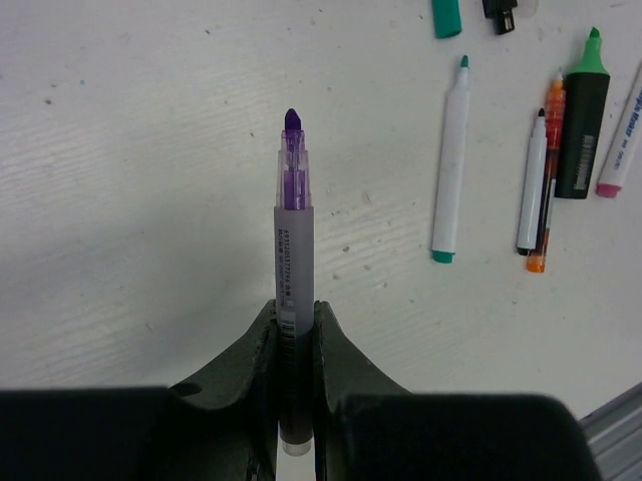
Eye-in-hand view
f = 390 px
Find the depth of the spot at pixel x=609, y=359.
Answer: 28.8 centimetres from the camera.
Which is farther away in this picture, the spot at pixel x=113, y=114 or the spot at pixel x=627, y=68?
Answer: The spot at pixel x=627, y=68 lies farther out.
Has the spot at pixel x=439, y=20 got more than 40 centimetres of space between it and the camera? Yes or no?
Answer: no
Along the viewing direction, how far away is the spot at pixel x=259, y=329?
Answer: Close to 11.3 centimetres.
